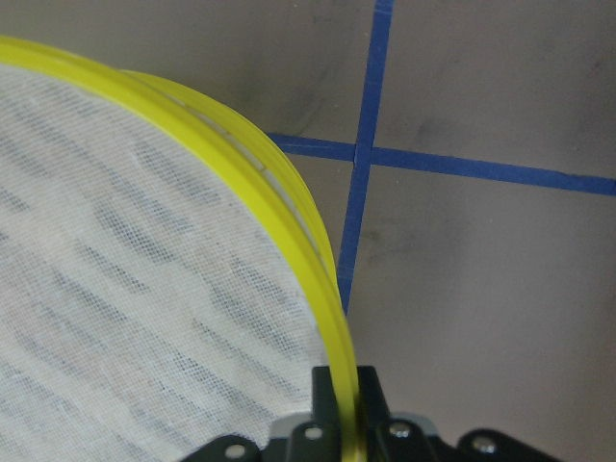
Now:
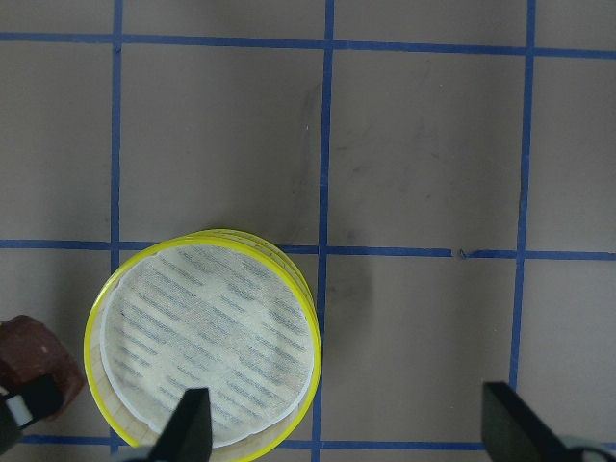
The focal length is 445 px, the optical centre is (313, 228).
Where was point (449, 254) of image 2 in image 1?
out of view
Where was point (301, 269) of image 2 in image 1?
[313, 189]
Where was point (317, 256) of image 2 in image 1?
[350, 165]
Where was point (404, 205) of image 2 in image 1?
[544, 76]
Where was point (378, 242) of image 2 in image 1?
[479, 149]
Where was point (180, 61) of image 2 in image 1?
out of view
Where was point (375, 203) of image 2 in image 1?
[485, 65]
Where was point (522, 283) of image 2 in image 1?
out of view
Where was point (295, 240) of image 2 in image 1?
[310, 127]
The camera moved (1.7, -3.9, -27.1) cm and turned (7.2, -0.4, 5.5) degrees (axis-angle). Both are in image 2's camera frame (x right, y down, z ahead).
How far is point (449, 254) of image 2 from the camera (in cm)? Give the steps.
Same point in image 1: out of view, so can't triangulate
Depth by eye ≈ 53.6 cm
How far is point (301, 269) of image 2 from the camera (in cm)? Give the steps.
Same point in image 1: (313, 189)
Lens distortion: small
Without the rotation = (313, 189) rotated by (-7.2, 0.4, -5.5) degrees = (315, 245)
Shift in y = 245 − 269 = -24 px
Pixels from centre = 245 − 228 = 17 px
Depth = (focal length × move down − pixels from centre × move ahead) / shift = (445 × (-3.9) − 17 × (-27.1)) / (-24) = (-1735.5 − (-460.7)) / (-24) = -1274.8 / (-24) = 53.1 cm
